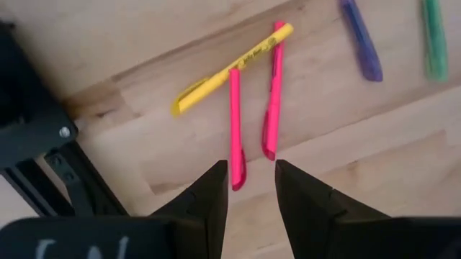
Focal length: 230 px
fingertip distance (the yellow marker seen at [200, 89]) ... 132 millimeters
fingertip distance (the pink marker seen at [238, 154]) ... 134 millimeters
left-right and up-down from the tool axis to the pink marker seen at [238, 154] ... left by 5 millimeters, then down by 50 millimeters
